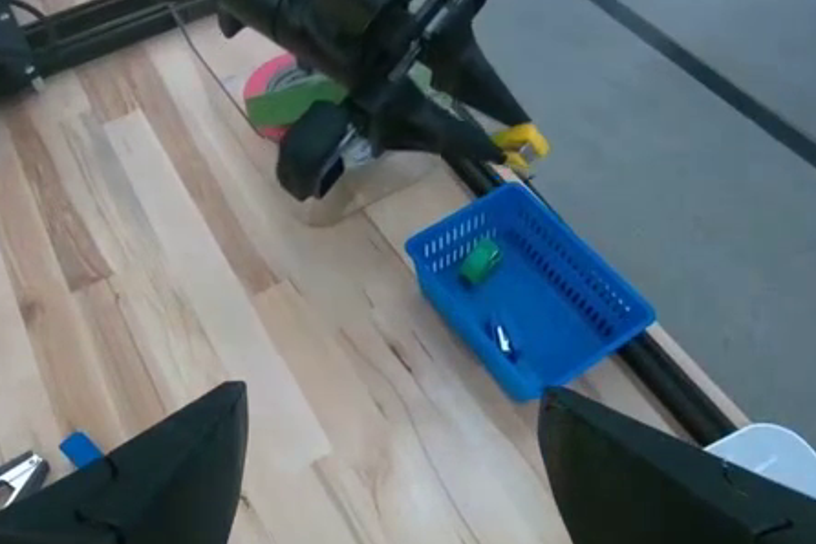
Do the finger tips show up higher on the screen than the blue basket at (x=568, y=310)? no
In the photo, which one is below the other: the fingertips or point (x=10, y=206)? the fingertips
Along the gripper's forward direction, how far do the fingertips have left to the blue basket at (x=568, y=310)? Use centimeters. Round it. 35 centimeters
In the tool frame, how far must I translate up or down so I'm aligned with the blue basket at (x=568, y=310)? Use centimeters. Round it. 11 centimeters down
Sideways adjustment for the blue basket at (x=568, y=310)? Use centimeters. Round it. 17 centimeters to the right
